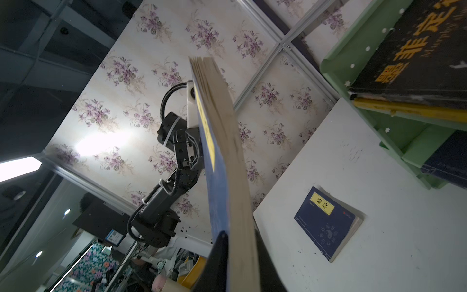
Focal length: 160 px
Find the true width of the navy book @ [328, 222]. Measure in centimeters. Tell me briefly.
Around 17.6 centimetres, I'd say.
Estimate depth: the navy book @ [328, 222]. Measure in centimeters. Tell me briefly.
Somewhere near 48.2 centimetres.
